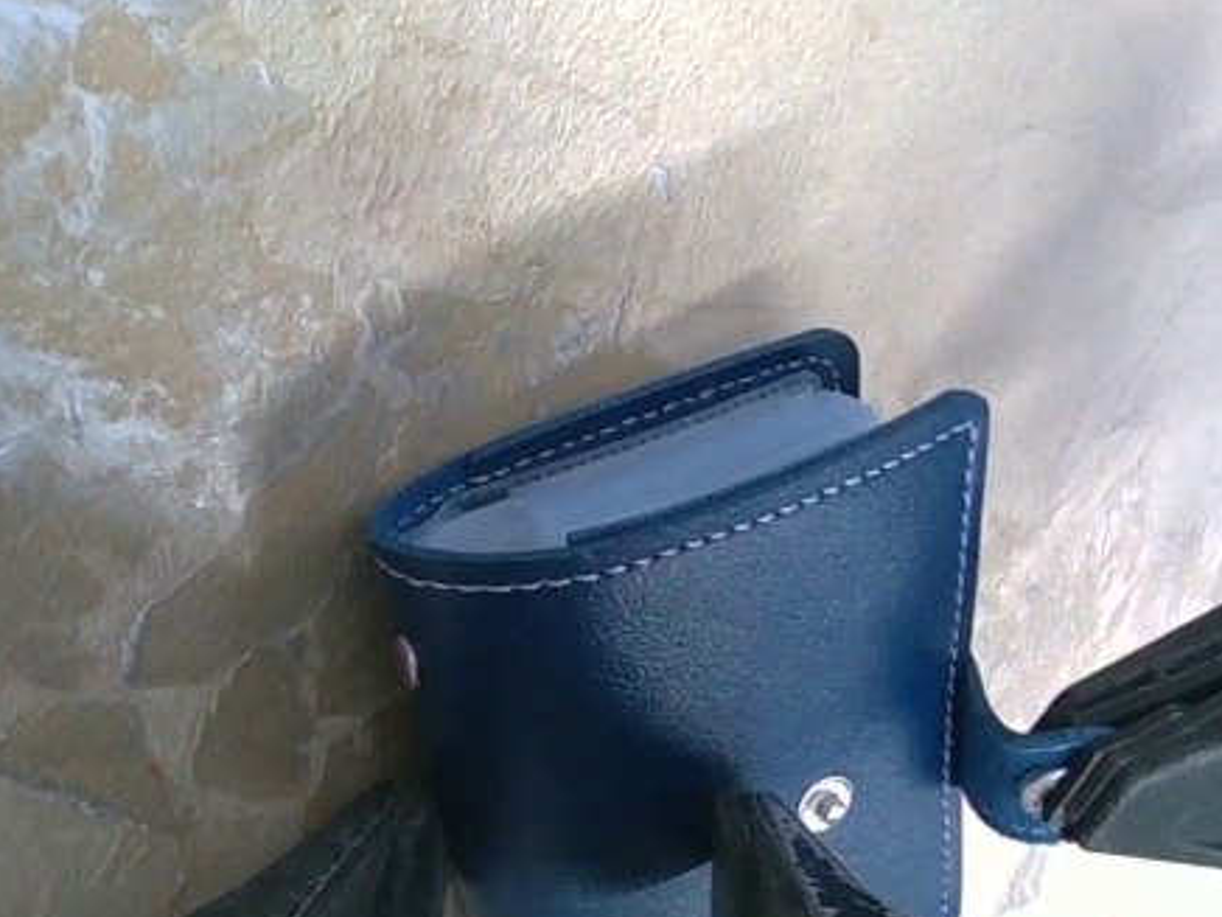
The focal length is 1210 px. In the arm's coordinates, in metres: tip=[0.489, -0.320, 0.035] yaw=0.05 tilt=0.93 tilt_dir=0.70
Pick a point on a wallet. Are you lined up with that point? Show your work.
Wallet: pixel (699, 649)
Going straight down, the gripper lands at: (579, 805)
Error right in the picture ≈ 0.006 m
Error up in the picture ≈ 0.023 m
Picture right, in the arm's axes = (cos(yaw), sin(yaw)) = (cos(0.05), sin(0.05)) = (0.999, 0.050)
Picture up, in the arm's axes = (-sin(yaw), cos(yaw)) = (-0.050, 0.999)
Move = error right × picture right + error up × picture up = 0.006 × (0.999, 0.050) + 0.023 × (-0.050, 0.999) = (0.005, 0.023) m
New position = tip + move = (0.489, -0.320) + (0.005, 0.023) = (0.494, -0.297) m
Distance to move = √(0.005² + 0.023²) = 0.024 m
Lined up (within 0.02 m)? 0.024 ≥ 0.02, so no
